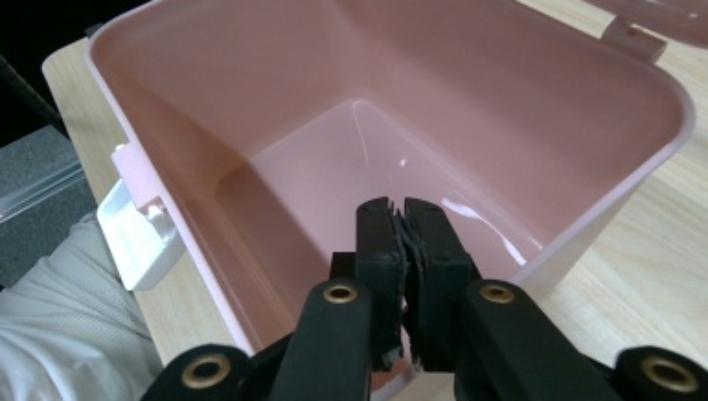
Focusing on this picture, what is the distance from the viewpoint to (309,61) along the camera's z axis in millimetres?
283

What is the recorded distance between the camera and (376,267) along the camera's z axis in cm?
7.6

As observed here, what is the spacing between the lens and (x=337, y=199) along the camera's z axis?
0.275 meters

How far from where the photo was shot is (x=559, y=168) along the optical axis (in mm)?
198

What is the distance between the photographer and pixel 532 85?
183 mm

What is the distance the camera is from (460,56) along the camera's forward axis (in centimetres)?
21.5

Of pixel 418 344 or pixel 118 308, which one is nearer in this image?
pixel 418 344

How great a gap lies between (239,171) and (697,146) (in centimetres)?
31.7

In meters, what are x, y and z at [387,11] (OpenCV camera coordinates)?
(0.021, -0.118, 0.251)

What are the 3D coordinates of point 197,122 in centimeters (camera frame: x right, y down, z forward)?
(-10.1, -5.0, 26.0)

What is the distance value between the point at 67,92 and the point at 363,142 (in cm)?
30.7

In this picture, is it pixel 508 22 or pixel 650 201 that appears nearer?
pixel 508 22

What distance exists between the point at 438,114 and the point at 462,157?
3.2 centimetres

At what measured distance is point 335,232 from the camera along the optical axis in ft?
0.856

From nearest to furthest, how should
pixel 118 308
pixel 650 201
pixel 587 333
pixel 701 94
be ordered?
pixel 587 333 → pixel 650 201 → pixel 701 94 → pixel 118 308

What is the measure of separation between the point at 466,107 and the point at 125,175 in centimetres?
18.2

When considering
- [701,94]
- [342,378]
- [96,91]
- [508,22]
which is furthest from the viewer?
[96,91]

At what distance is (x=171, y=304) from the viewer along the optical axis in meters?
0.252

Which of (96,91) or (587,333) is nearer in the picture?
(587,333)

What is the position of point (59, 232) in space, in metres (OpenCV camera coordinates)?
(-0.783, 0.086, 1.071)

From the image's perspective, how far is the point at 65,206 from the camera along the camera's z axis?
111.6 centimetres

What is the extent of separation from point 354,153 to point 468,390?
0.779ft
